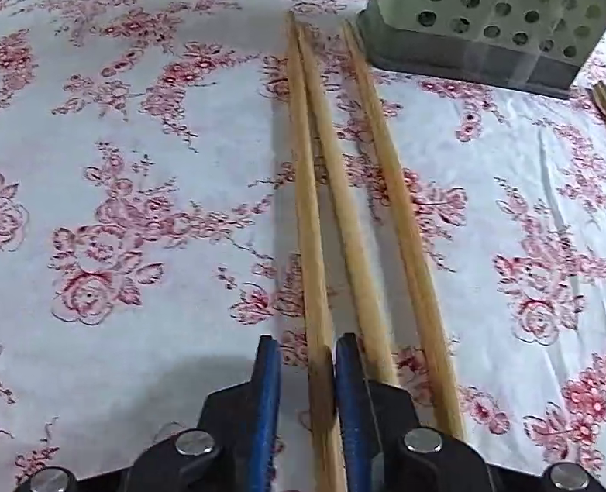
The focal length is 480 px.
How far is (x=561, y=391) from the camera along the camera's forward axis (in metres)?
0.133

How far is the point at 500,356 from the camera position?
138 millimetres

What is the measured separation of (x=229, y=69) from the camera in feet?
0.647

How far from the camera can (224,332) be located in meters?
0.130

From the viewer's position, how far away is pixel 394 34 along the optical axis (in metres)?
0.205

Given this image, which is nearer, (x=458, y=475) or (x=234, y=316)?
(x=458, y=475)

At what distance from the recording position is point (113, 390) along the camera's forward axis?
0.377 ft

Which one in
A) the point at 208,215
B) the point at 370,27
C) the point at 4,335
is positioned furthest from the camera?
the point at 370,27

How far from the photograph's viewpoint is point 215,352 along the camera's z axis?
0.126 meters

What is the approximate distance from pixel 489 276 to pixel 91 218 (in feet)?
0.438

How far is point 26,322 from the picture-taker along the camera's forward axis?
12.0 cm

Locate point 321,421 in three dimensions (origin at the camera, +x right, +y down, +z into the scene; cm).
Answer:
(0.5, 4.6, 11.9)

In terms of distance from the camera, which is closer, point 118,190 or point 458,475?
point 458,475

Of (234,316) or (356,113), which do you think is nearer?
(234,316)

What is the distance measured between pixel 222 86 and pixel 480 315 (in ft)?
0.439

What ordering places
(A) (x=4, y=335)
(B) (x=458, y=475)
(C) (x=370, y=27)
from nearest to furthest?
1. (B) (x=458, y=475)
2. (A) (x=4, y=335)
3. (C) (x=370, y=27)

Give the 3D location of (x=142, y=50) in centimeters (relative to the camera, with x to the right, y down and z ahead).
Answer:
(-7.4, -8.9, 19.8)

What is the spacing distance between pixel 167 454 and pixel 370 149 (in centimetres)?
13.9

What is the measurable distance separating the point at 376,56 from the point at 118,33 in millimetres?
126

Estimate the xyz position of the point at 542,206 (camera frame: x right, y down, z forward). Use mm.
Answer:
(99, -16, 179)

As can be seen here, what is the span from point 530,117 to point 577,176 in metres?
0.041

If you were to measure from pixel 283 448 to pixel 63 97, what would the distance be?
159 mm

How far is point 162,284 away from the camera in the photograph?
0.135 meters
